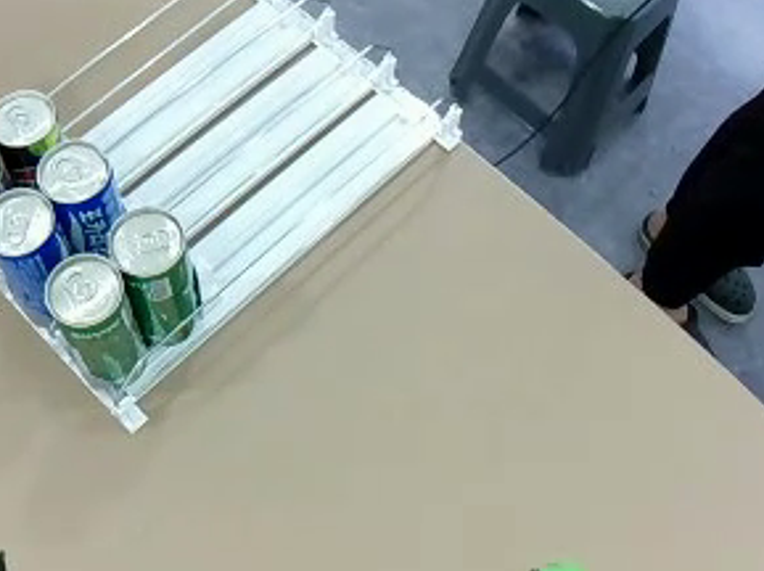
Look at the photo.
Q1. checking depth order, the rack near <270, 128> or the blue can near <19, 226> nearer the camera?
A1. the blue can

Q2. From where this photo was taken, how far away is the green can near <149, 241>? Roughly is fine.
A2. about 62 centimetres

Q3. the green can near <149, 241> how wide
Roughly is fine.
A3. about 5 centimetres

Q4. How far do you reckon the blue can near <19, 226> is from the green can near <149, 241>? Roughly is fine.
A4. about 9 centimetres

